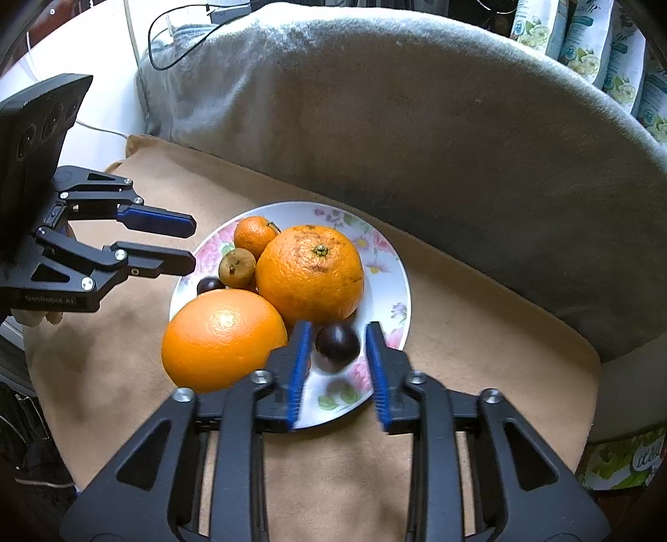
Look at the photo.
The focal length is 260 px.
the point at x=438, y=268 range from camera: 199 mm
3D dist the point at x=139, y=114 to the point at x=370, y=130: 527 mm
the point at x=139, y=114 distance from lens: 354 mm
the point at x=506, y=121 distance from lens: 103 mm
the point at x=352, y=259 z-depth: 162 mm
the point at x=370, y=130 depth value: 161 mm
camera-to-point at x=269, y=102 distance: 179 mm
